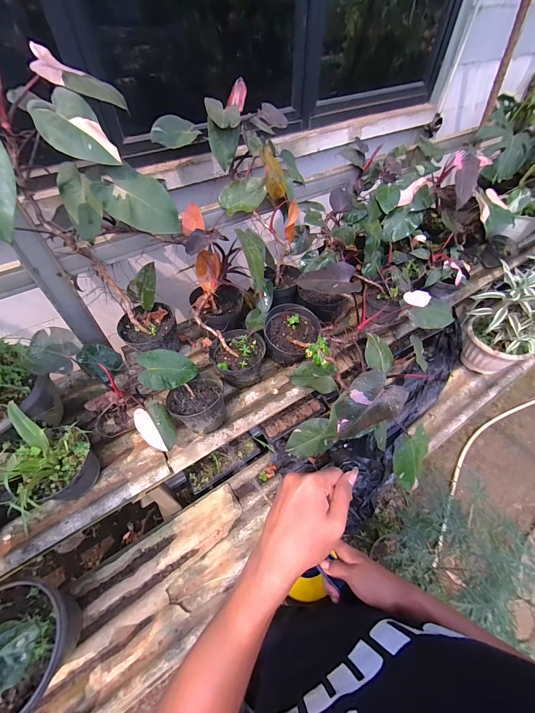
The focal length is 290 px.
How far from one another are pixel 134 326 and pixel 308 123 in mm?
1241

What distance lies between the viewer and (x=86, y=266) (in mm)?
859

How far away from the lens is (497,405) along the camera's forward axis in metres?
1.73

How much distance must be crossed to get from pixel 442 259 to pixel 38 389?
146.2cm

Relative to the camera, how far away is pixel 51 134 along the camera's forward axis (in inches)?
23.60

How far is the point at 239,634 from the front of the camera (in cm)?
24.7

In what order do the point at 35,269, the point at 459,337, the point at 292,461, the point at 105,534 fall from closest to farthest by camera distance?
the point at 35,269, the point at 292,461, the point at 105,534, the point at 459,337

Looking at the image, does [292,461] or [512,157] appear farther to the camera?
[512,157]

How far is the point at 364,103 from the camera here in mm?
1425

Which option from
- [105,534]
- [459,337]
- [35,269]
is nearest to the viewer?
[35,269]

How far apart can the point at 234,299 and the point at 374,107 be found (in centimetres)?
131.3

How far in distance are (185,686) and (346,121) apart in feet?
6.33

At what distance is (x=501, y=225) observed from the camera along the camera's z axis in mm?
1281

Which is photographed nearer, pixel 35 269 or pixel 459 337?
pixel 35 269

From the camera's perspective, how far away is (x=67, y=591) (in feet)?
2.71

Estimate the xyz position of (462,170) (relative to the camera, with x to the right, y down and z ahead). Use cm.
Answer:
(73.1, -69.4, 107.2)

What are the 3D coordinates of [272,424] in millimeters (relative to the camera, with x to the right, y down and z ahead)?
(19, 271, 1133)

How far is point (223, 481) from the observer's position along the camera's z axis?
1.03m

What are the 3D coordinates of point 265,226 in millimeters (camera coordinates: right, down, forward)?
(-7, -457, 1007)

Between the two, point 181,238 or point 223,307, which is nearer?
point 181,238

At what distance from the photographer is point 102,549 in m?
1.24

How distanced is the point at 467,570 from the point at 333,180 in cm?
131.6

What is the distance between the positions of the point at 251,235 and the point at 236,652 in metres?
0.94
